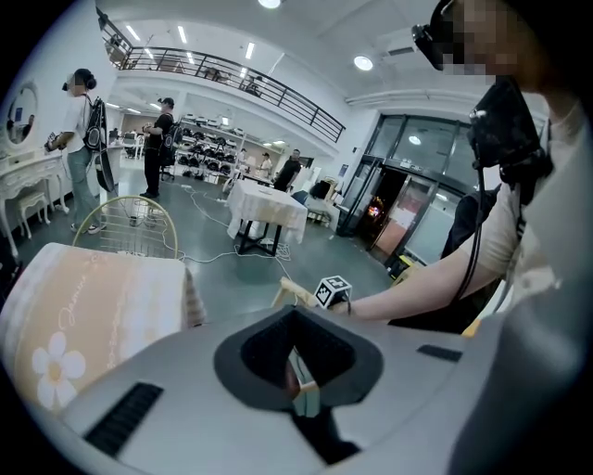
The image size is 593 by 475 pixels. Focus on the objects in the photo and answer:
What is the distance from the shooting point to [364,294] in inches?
71.21

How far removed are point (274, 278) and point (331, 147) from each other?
4.894m

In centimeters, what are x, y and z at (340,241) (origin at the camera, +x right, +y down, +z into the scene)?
(121.0, 10.3, 350.6)

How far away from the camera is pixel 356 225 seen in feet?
13.159

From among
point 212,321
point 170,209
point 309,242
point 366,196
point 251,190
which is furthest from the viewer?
point 366,196

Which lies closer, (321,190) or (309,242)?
(309,242)

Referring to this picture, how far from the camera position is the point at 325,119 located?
12.743 feet

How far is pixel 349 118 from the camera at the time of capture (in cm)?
411.3

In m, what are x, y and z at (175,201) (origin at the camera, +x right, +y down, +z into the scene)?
(-2.016, -0.615, 1.931)

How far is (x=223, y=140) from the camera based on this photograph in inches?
129.11

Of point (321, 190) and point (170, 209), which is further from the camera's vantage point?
point (321, 190)

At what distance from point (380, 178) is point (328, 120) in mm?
2736

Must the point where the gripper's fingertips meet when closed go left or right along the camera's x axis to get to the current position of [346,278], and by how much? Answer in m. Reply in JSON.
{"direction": "right", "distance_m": 0.785}

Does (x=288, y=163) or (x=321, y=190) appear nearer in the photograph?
(x=288, y=163)

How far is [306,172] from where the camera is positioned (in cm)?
508.9

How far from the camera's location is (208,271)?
1.148m

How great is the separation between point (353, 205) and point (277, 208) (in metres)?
2.988

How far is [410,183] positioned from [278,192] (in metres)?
3.467

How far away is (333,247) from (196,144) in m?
4.594

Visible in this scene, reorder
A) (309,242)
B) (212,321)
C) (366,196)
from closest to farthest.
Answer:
1. (212,321)
2. (309,242)
3. (366,196)

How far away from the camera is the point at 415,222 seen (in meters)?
2.690

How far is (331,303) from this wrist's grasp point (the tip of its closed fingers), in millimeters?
301

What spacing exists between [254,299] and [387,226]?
3.660 metres

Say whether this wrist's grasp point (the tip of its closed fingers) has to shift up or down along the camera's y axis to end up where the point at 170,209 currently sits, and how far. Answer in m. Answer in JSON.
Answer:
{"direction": "up", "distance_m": 0.487}

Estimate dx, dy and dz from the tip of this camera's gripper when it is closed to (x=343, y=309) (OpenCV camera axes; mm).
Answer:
(125, 139, 229)

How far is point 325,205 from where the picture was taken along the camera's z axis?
13.951 ft

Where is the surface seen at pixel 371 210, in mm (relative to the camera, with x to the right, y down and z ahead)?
(2313, -826, 3829)
